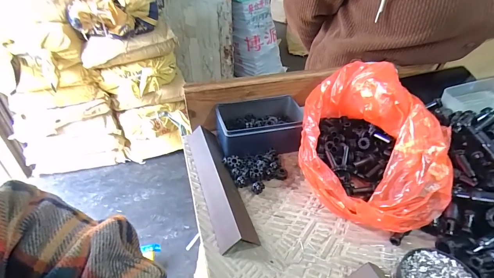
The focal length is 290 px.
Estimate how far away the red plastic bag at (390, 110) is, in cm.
41.1
